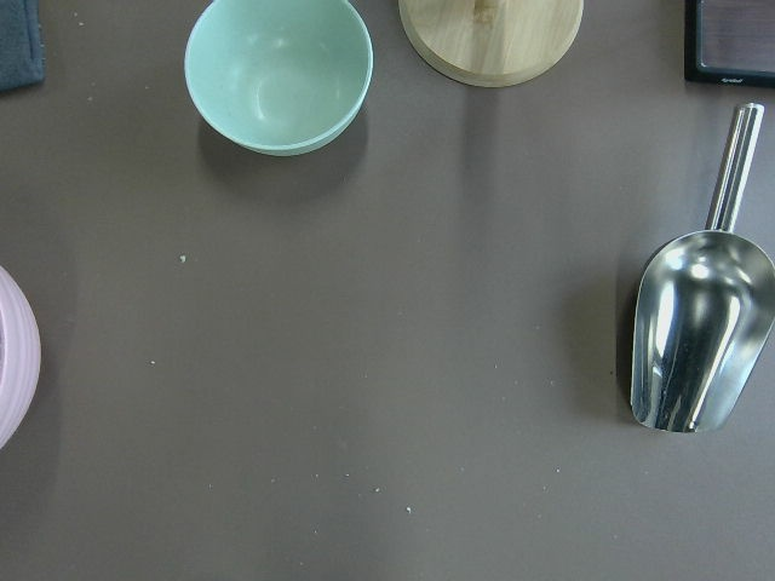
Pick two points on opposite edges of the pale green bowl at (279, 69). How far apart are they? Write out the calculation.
True span ≈ 13.1 cm
Opposite edges: (185, 77), (369, 77)
Apparent span = 369 - 185 = 184 px
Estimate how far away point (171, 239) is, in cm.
44.0
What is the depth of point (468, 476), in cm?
41.4
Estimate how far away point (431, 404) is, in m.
0.421
